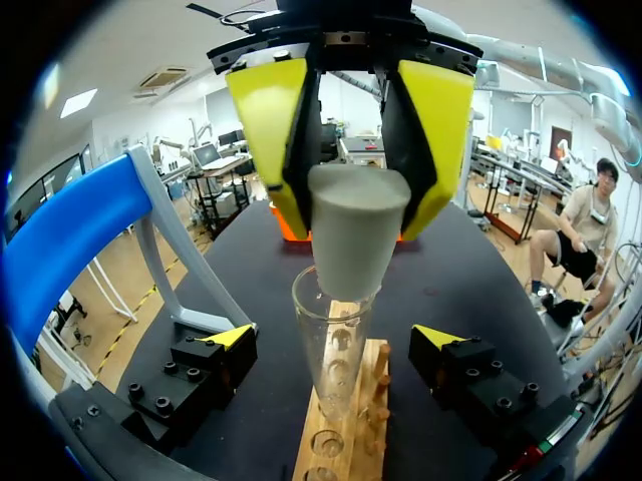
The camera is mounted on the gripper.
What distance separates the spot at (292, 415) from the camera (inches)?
Its depth is about 7.0 inches.
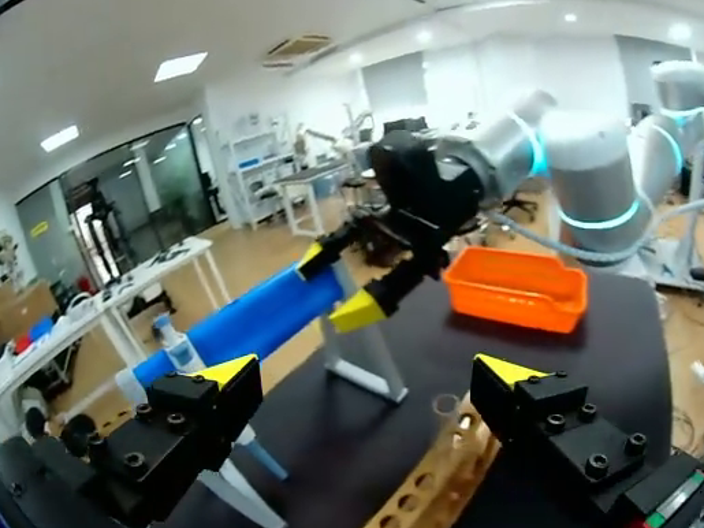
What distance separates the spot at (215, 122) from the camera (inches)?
Its depth is about 153.7 inches.
